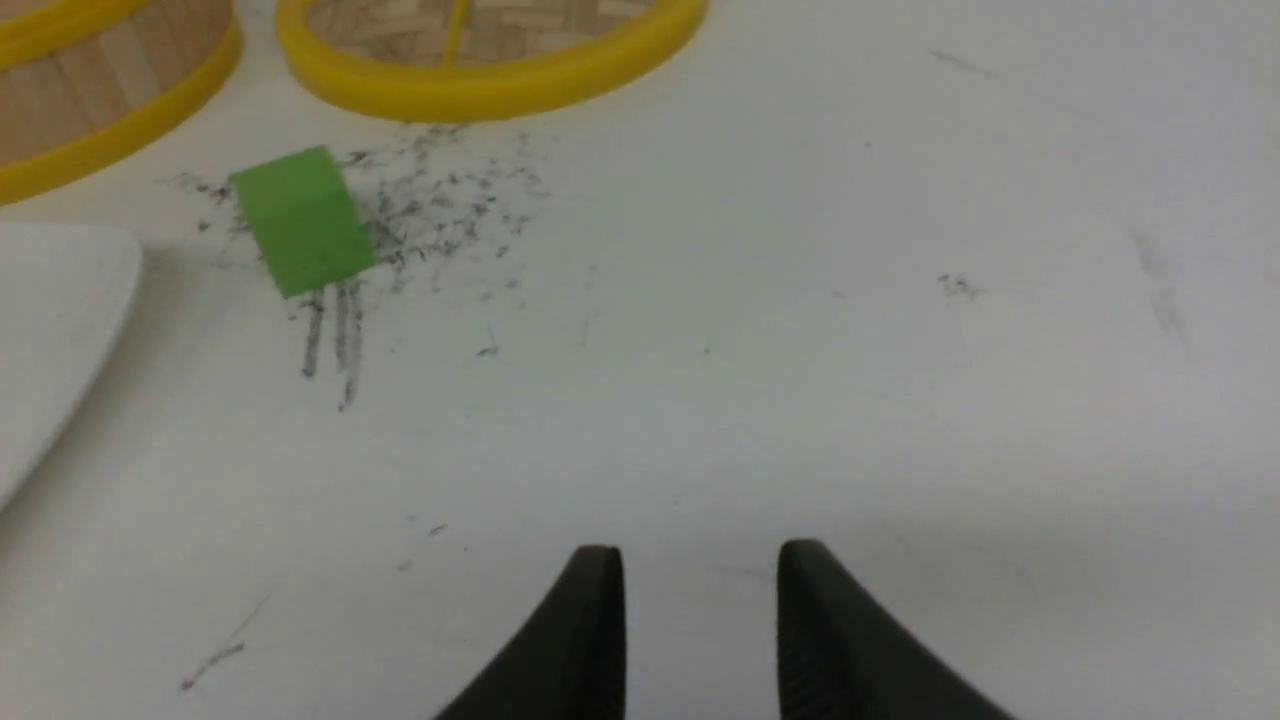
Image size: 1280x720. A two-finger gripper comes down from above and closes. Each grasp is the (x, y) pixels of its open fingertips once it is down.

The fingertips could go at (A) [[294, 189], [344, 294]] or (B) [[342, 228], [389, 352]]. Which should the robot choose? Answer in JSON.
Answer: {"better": "A", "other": "finger_hits_object"}

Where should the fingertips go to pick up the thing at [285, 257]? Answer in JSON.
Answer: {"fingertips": [[236, 267], [388, 214]]}

